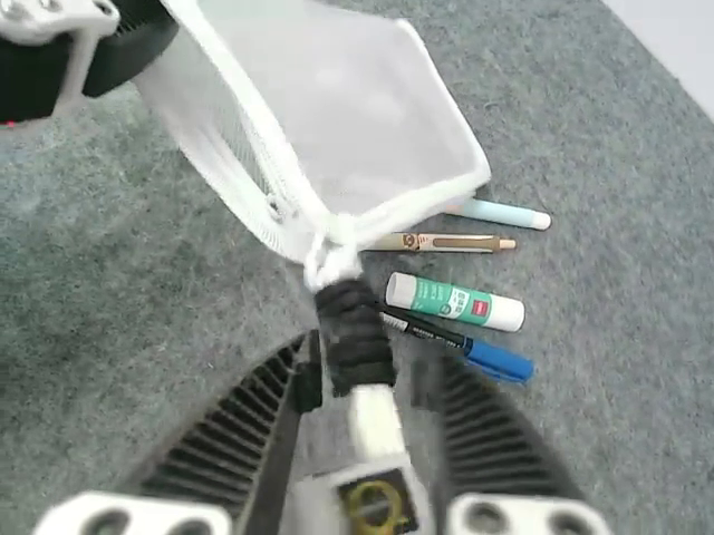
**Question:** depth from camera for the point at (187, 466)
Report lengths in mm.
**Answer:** ~85 mm

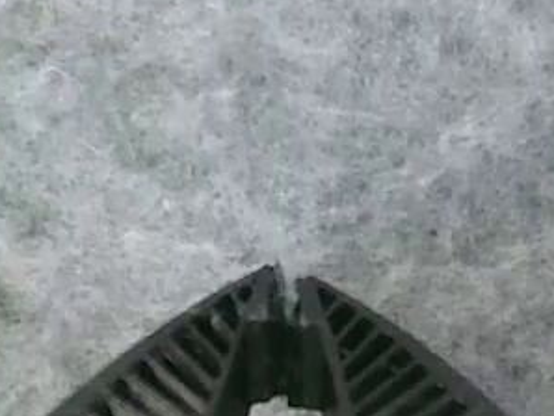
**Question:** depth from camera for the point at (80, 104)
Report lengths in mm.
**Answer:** ~149 mm

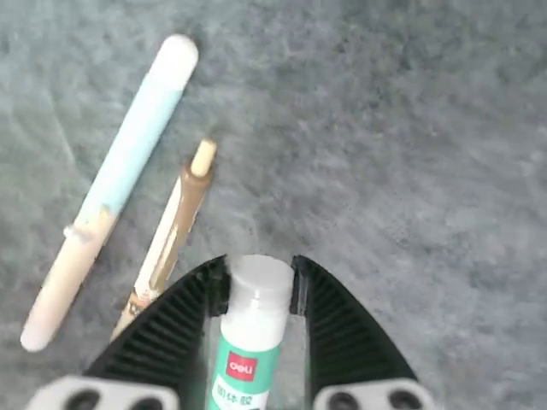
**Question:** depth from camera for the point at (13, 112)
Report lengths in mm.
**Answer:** ~139 mm

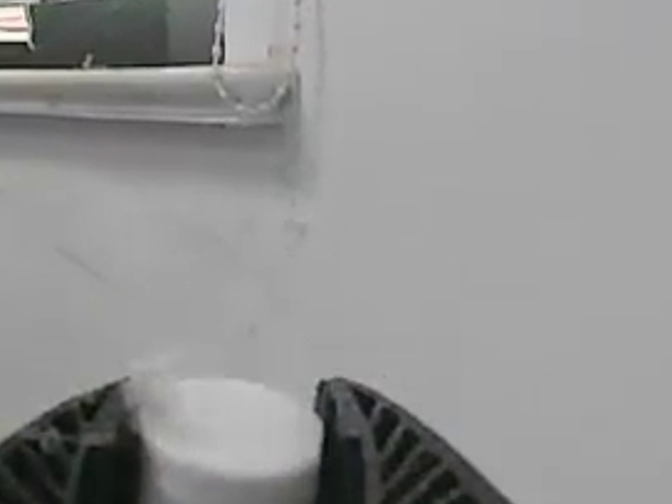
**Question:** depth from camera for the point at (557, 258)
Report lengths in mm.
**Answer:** ~478 mm

